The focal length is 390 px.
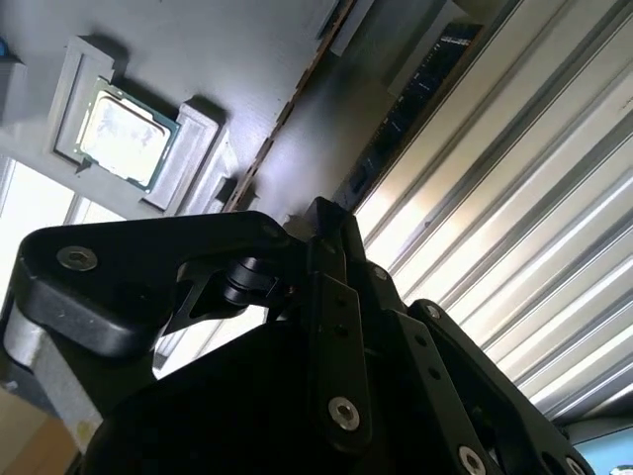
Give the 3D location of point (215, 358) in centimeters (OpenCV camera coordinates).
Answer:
(-1.9, 2.3, 7.4)

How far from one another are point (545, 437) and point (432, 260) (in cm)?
13.7

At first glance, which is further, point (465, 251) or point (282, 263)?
point (465, 251)

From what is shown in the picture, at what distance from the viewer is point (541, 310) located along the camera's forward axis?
0.732ft

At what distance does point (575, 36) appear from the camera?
160 millimetres

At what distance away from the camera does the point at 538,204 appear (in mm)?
194

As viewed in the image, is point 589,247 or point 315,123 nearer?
point 315,123

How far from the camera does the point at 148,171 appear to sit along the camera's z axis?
0.173m

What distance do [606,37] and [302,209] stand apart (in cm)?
14.7

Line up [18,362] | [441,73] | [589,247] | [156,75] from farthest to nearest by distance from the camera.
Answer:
[589,247], [156,75], [441,73], [18,362]

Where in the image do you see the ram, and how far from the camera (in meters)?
(287,119), 0.172 meters

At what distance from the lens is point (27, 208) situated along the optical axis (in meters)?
0.207

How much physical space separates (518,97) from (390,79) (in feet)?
0.194

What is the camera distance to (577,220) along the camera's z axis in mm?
197

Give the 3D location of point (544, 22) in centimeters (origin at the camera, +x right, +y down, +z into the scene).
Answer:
(9.3, -8.8, 15.8)

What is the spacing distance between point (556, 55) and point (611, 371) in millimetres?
197

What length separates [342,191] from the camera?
161 mm

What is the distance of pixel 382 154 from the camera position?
0.146m
